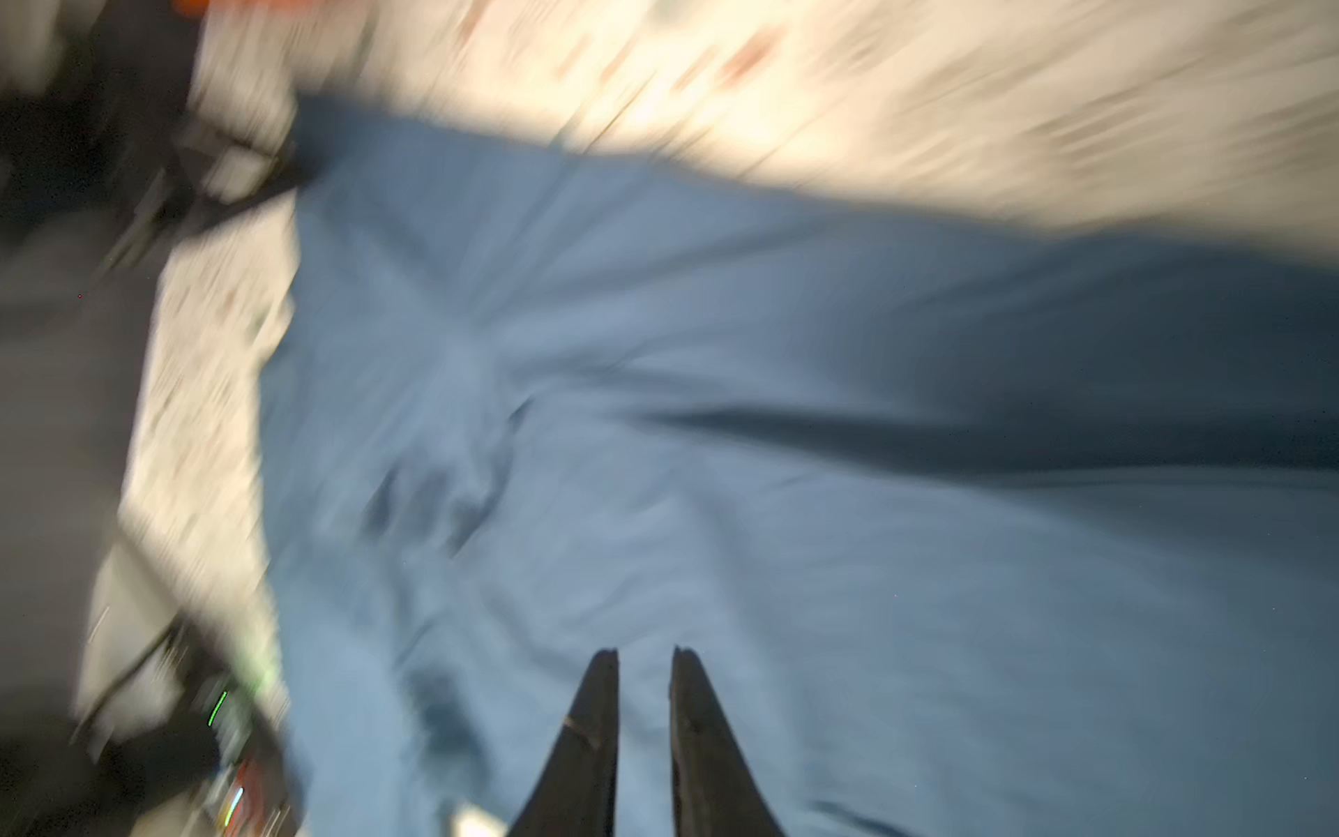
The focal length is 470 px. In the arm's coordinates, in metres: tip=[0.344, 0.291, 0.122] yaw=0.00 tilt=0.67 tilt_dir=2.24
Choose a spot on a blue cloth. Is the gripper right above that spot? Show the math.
Blue cloth: pixel (932, 463)
Spot straight below the gripper: (759, 551)
Error right in the image ≈ 0.062 m
Error up in the image ≈ 0.036 m
Image right, in the arm's axes = (cos(yaw), sin(yaw)) = (cos(0.00), sin(0.00)) = (1.000, 0.000)
Image up, in the arm's axes = (-sin(yaw), cos(yaw)) = (0.000, 1.000)
Move = error right * image right + error up * image up = 0.062 * (1.000, 0.000) + 0.036 * (0.000, 1.000) = (0.062, 0.036) m
New position = tip + move = (0.344, 0.291) + (0.062, 0.036) = (0.406, 0.327) m
Length of the move = sqrt(0.062^2 + 0.036^2) = 0.072 m
Lined up (within 0.02 m)? 0.072 >= 0.02, so no
